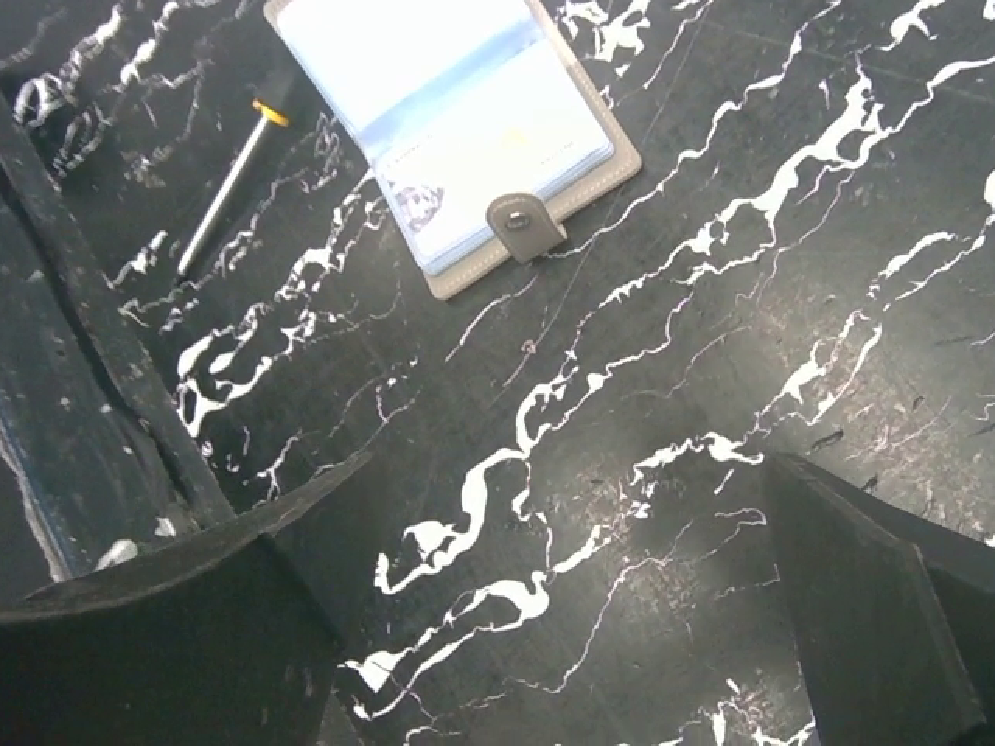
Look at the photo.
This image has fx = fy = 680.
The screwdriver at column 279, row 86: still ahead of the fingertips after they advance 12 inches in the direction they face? No.
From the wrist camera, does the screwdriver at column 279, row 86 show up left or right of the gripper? Left.
